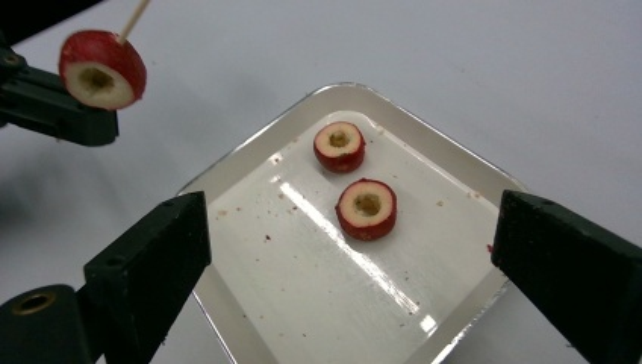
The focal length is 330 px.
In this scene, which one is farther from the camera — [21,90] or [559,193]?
[559,193]

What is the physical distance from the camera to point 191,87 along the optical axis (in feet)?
0.886

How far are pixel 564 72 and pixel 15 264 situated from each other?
0.367 m

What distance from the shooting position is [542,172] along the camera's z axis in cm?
17.6

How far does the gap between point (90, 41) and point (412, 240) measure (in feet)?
0.534

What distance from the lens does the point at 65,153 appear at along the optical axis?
25.3 cm

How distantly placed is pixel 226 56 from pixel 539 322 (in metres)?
0.282

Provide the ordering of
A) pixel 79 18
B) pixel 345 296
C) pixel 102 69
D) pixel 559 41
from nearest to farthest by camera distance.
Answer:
pixel 102 69
pixel 345 296
pixel 559 41
pixel 79 18

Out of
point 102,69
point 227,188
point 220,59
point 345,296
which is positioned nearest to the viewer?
point 102,69

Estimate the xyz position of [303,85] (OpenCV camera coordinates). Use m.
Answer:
(-0.013, -0.072, 0.246)

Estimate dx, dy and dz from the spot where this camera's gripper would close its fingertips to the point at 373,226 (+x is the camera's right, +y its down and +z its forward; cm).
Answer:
(1.6, 1.5, 4.2)

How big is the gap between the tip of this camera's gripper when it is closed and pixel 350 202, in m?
0.050

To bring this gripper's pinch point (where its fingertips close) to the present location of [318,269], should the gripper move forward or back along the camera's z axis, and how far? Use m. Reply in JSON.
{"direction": "forward", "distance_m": 0.054}

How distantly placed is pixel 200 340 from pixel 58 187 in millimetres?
166

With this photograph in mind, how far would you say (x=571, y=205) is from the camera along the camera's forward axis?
164 mm

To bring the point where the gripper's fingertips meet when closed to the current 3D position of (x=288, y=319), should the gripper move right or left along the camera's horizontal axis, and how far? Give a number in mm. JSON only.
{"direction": "left", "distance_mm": 24}

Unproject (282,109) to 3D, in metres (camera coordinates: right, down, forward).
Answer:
(-0.027, -0.051, 0.237)

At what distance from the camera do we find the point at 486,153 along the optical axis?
0.617 ft

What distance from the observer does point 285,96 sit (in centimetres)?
24.3

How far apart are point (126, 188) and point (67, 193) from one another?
0.047m

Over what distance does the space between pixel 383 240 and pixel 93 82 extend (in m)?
0.148

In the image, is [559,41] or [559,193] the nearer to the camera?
[559,193]

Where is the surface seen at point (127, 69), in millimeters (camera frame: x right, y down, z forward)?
(-76, -44, 128)

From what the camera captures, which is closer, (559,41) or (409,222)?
(409,222)

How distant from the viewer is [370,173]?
0.191 meters

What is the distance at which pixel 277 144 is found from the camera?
212 millimetres

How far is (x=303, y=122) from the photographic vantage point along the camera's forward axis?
216 mm
